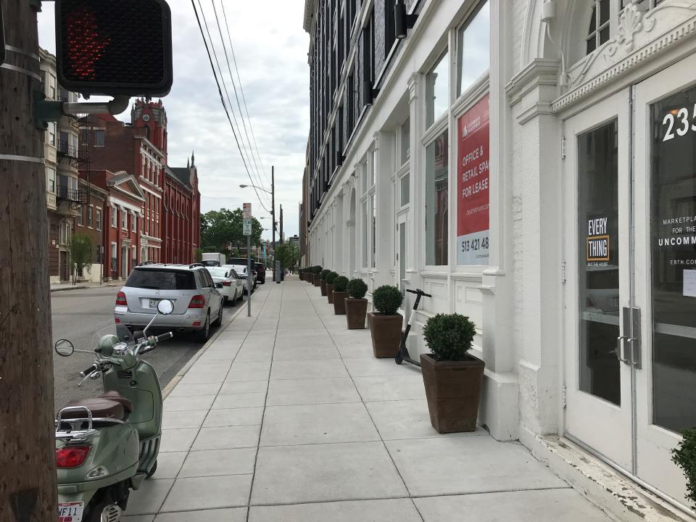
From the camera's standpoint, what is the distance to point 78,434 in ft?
9.34

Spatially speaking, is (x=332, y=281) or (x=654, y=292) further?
(x=332, y=281)

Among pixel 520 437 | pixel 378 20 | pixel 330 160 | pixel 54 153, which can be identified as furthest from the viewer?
pixel 54 153

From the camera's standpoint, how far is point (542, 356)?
15.3ft

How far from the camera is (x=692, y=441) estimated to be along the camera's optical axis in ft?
7.50

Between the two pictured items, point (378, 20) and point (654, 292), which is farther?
point (378, 20)

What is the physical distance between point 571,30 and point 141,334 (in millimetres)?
4248

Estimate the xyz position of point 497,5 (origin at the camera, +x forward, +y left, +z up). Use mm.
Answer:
(5504, -1489, 2541)

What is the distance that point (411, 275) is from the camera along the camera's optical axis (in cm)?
943

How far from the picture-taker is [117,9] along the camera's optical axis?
2367 mm

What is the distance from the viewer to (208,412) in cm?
620

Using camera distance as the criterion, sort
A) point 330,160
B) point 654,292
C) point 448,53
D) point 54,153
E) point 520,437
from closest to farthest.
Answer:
point 654,292
point 520,437
point 448,53
point 330,160
point 54,153

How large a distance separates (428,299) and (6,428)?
7.30 meters

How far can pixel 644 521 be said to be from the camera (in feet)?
10.6

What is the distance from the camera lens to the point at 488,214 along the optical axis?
6.20 meters

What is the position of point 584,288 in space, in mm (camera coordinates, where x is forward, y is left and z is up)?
(4359, -1864, -214)

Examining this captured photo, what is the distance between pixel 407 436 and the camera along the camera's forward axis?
17.2 feet

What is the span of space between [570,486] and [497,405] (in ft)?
3.61

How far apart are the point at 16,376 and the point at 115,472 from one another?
98 cm

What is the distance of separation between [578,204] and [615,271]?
706mm

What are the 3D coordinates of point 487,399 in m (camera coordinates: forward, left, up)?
(5.32, -1.34, -1.33)

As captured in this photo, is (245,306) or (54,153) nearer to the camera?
(245,306)

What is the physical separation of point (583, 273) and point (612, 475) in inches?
58.5
